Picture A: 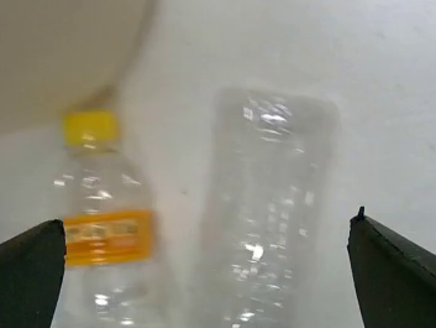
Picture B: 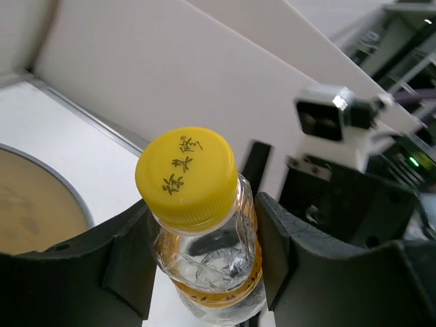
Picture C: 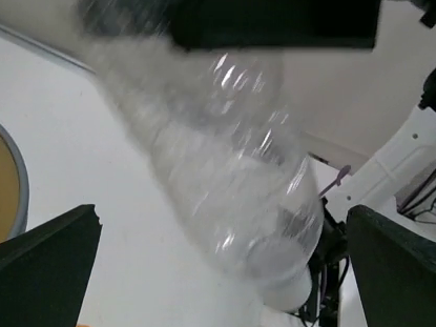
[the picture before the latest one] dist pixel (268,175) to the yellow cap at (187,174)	31 inches.
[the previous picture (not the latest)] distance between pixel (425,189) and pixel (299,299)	9 inches.
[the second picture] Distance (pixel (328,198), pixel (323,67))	24 inches.
